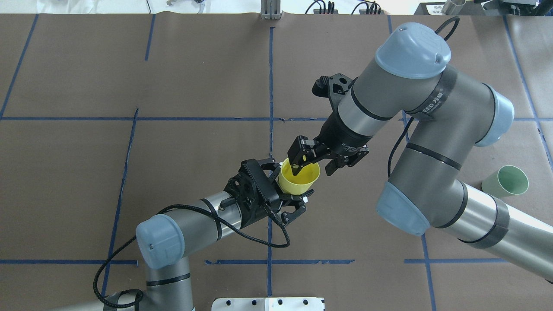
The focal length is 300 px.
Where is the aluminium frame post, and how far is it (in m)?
(270, 9), 0.990 m
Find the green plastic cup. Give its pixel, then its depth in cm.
(510, 179), 80.1 cm
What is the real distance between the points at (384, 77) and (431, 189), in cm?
15.5
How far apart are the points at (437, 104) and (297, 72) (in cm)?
63.0
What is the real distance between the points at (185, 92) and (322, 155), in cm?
57.1
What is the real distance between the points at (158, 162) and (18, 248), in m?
0.393
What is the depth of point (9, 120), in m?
0.892
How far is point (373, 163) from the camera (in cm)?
85.4
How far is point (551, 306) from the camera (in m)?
0.728
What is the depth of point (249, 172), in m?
0.480
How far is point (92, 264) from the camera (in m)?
0.750
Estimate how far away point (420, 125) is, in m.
0.414
